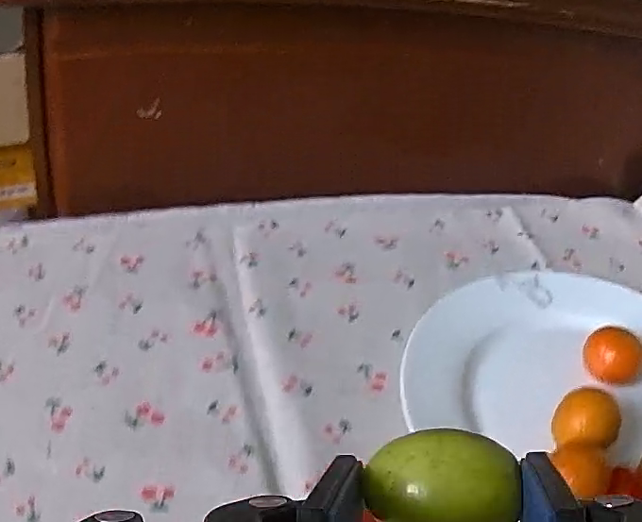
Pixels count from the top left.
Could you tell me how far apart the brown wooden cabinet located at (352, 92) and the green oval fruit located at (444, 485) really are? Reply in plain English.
My estimate is 31.4 centimetres.
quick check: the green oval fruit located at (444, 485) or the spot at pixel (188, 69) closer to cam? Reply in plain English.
The green oval fruit located at (444, 485).
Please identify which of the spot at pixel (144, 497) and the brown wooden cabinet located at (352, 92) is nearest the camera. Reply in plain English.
The spot at pixel (144, 497) is nearer the lens.
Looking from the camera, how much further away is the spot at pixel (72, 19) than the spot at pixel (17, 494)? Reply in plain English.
Looks like 8.5 centimetres.
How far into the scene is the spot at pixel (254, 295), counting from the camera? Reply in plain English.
Roughly 37.9 centimetres.
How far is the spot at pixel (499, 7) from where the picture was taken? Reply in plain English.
About 38.0 centimetres from the camera.
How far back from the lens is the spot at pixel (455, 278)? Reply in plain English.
41.1 centimetres from the camera.
